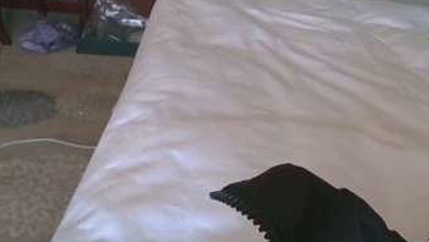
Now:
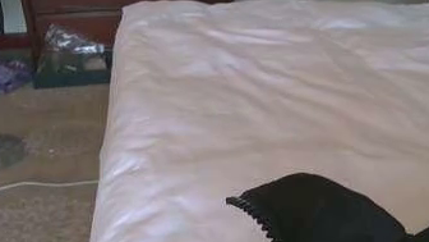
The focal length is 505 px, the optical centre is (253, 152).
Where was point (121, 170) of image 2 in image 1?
[126, 120]
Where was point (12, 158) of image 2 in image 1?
[42, 114]
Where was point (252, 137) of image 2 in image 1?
[266, 108]
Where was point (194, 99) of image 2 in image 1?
[216, 66]
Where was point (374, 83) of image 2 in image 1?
[407, 79]
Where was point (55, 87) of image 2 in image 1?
[96, 54]
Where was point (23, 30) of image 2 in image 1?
out of view
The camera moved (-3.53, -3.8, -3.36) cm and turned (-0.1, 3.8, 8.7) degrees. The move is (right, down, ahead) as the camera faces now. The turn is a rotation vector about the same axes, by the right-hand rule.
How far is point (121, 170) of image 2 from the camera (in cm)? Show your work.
In image 1: (126, 120)
Lens distortion: small
Without the rotation = (126, 120) rotated by (0.1, -3.8, -8.7) degrees = (86, 141)
Shift in x = 86 - 121 = -35 px
Pixels from centre = 86 - 253 = -167 px
Depth = (focal length · move right - pixels from centre · move ahead) / shift = (505 · (-3.53) - (-167) · (-3.36)) / (-35) = (-1782.65 - 561.12) / (-35) = -2343.77 / (-35) = 67.0 cm
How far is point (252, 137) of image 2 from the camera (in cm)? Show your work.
In image 1: (266, 108)
Lens distortion: small
Without the rotation = (266, 108) rotated by (0.1, -3.8, -8.7) degrees = (226, 108)
Shift in y = 108 - 137 = -29 px
Pixels from centre = 108 - 152 = -44 px
Depth = (focal length · move down - pixels from centre · move ahead) / shift = (505 · (-3.8) - (-44) · (-3.36)) / (-29) = (-1919 - 147.84) / (-29) = -2066.84 / (-29) = 71.3 cm
